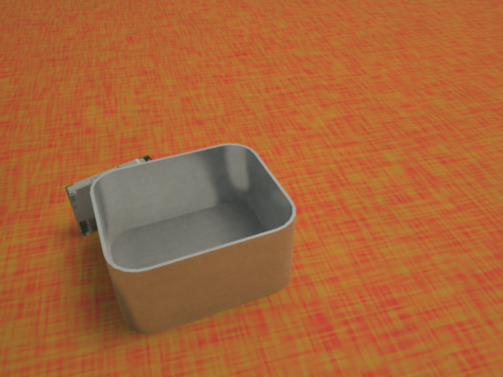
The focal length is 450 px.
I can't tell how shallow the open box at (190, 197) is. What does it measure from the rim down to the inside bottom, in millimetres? 48
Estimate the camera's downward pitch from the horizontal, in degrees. 39
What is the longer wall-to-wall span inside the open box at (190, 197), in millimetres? 96
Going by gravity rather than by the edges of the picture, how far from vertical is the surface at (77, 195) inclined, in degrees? 0
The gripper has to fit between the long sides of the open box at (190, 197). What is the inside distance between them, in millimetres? 80
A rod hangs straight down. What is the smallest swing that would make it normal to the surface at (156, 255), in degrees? 0
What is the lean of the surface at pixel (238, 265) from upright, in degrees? 0
